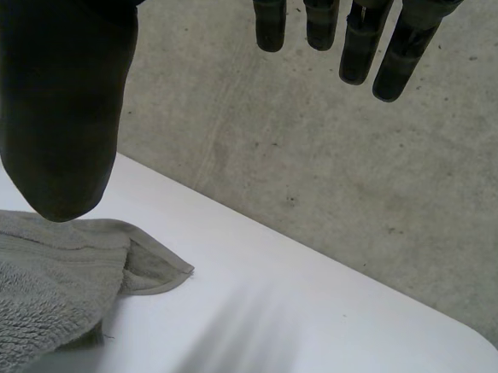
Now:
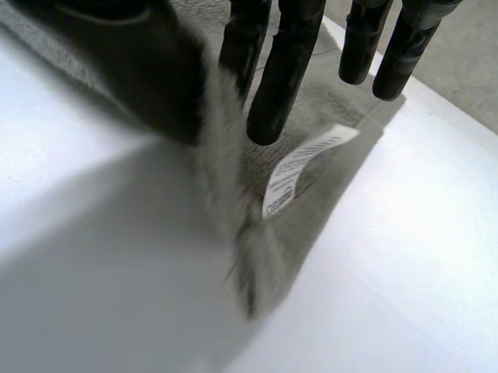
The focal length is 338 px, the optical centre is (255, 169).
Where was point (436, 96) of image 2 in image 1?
[350, 273]
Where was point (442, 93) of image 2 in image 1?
[355, 267]
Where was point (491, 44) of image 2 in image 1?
[379, 226]
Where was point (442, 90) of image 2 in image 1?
[354, 264]
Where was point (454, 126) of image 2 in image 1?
[370, 313]
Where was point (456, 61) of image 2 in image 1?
[358, 241]
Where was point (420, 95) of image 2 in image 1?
[336, 282]
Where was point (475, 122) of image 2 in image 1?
[388, 291]
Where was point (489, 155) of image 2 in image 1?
[404, 339]
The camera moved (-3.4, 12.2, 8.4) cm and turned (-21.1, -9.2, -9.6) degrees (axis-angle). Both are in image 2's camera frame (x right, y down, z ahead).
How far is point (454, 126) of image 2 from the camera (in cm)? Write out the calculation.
Match in image 1: (370, 313)
Lens distortion: small
Without the rotation = (370, 313) rotated by (21.1, 9.2, 9.6) degrees = (405, 206)
Shift in y = 206 − 126 = 80 px
Pixels from centre = 206 − 169 = 37 px
Depth = (focal length × move down − pixels from centre × move ahead) / shift = (338 × 12.2 − 37 × 8.4) / 80 = (4123.6 − 310.8) / 80 = 3812.8 / 80 = 47.7 cm
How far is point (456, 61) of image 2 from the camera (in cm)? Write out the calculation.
Match in image 1: (358, 241)
Lens distortion: small
Without the rotation = (358, 241) rotated by (21.1, 9.2, 9.6) degrees = (415, 138)
Shift in y = 138 − 61 = 77 px
Pixels from centre = 138 − 169 = -31 px
Depth = (focal length × move down − pixels from centre × move ahead) / shift = (338 × 12.2 − (-31) × 8.4) / 77 = (4123.6 − (-260.4)) / 77 = 4384 / 77 = 56.9 cm
